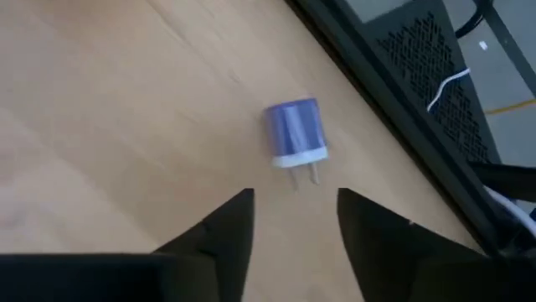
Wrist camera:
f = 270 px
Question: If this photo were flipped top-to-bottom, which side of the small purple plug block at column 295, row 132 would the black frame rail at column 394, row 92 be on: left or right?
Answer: right

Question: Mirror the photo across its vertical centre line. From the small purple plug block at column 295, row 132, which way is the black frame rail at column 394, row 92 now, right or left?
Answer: left

